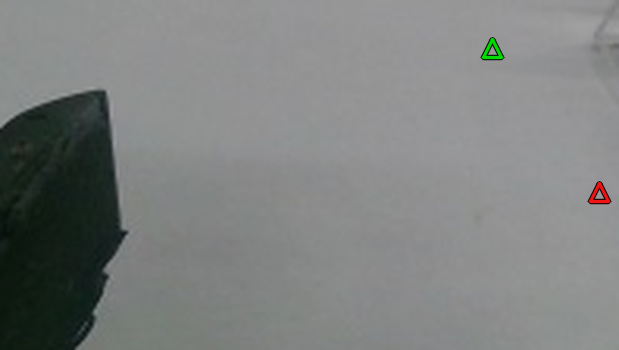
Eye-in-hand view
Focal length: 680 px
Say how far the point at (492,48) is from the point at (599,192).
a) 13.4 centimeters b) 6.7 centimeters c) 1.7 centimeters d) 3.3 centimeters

b

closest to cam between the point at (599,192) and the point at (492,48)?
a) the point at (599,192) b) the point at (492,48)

a

